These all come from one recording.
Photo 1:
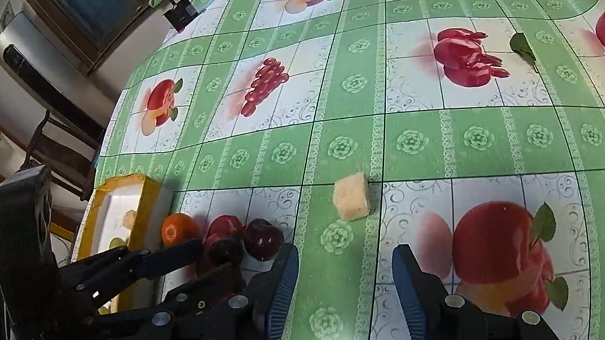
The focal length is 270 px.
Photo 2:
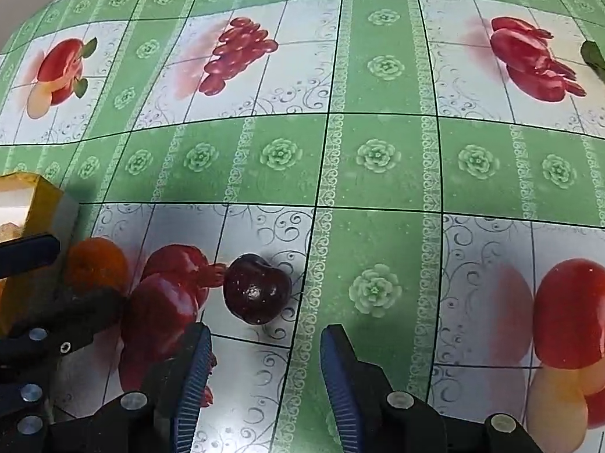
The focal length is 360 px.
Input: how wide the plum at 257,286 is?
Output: 28 mm
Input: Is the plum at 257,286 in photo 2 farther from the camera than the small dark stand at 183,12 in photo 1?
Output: No
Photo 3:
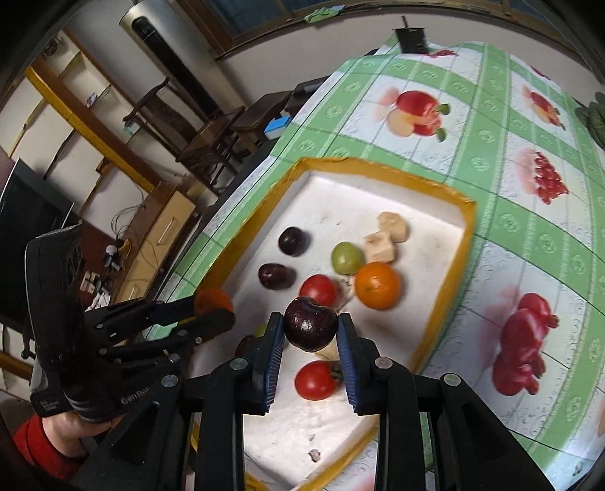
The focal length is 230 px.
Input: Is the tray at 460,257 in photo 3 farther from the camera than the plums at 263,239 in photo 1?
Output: No
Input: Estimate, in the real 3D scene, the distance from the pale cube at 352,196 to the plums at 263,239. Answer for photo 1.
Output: 64 mm
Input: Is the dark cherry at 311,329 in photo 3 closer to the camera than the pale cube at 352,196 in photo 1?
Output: Yes
